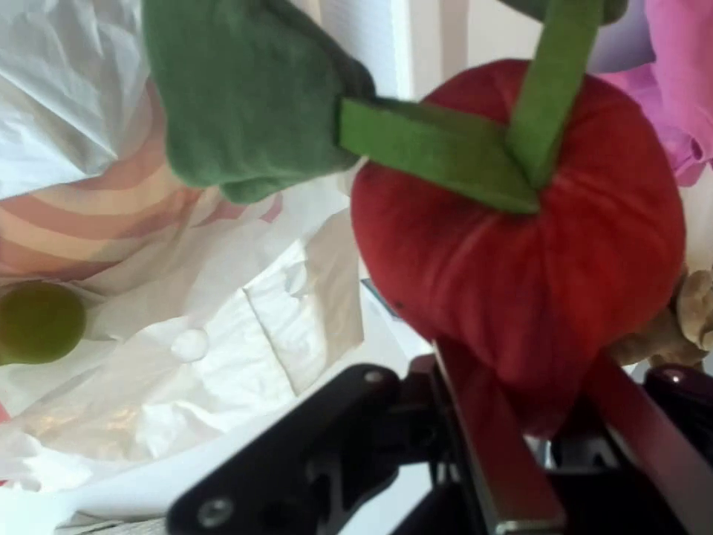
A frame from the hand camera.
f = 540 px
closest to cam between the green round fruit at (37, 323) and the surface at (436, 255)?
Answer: the surface at (436, 255)
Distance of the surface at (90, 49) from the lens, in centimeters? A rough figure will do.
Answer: 38 centimeters
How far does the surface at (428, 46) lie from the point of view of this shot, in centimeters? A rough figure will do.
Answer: 31 centimeters
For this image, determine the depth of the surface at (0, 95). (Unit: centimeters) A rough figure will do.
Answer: 38 centimeters
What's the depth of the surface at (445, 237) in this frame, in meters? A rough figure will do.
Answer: 0.12 meters
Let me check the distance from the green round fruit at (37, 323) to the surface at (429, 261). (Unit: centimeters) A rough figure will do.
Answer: 46 centimeters
